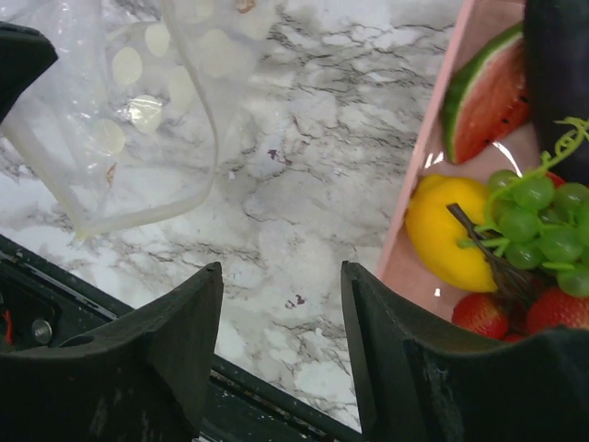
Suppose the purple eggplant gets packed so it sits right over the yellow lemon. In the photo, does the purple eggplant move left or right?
Left
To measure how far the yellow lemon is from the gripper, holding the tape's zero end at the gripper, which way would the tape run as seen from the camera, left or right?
Right
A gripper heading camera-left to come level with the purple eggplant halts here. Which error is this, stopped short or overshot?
Overshot
